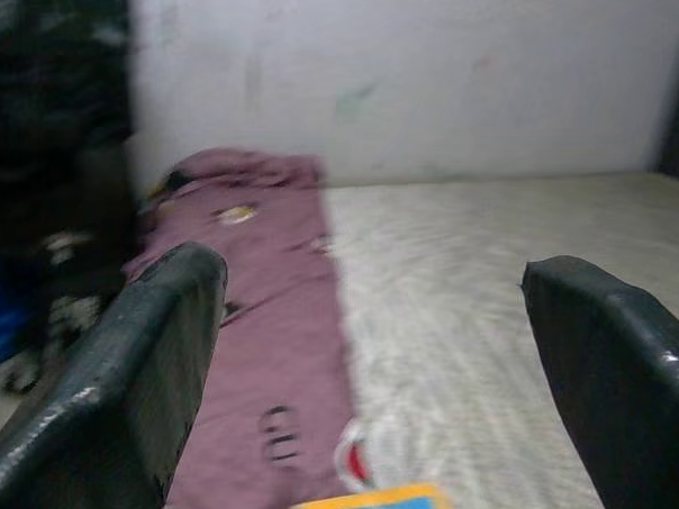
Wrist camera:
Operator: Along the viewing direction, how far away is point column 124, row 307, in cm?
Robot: 6.8 centimeters.
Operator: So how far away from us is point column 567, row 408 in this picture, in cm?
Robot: 8.7 centimeters.
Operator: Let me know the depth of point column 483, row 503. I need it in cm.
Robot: 52.8 centimeters.
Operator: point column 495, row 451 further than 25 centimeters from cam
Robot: Yes.
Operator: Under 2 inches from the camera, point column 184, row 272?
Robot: No.
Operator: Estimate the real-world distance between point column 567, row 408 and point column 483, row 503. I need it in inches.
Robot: 20.7 inches.
